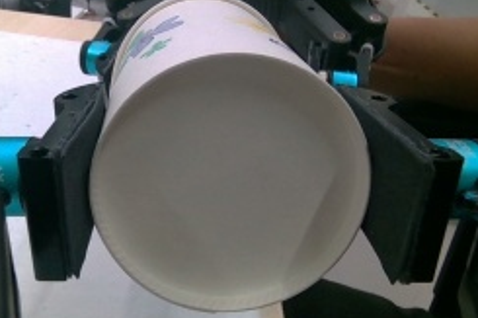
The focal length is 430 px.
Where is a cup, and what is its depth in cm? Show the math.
Position in the image: (227, 170)
Edges: (117, 258), (311, 69)
Size in pixels = sqrt((311 - 117)**2 + (258 - 69)**2) = 271 px
Actual size ~ 5.2 cm
Distance = focal length * actual size / size in pixels = 430 * 5.2 / 271 = 8.3 cm
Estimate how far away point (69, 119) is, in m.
0.086
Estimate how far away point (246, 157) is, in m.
0.082
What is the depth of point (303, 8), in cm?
18.6
